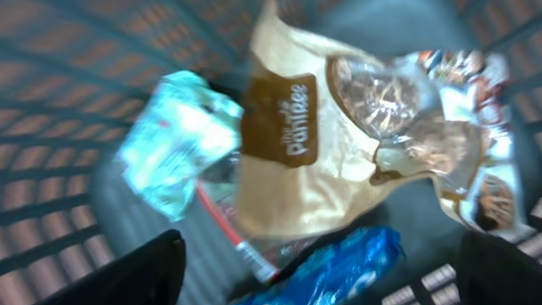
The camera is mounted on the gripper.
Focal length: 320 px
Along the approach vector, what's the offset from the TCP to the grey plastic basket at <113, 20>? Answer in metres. The forward distance from the fingertips along the approach axis to the grey plastic basket at <113, 20> is 0.102m.
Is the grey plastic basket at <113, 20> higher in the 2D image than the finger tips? Yes.
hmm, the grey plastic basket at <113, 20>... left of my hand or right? Relative to the gripper, the grey plastic basket at <113, 20> is on the left.
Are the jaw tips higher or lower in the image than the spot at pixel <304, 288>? In the image, the jaw tips appear higher than the spot at pixel <304, 288>.
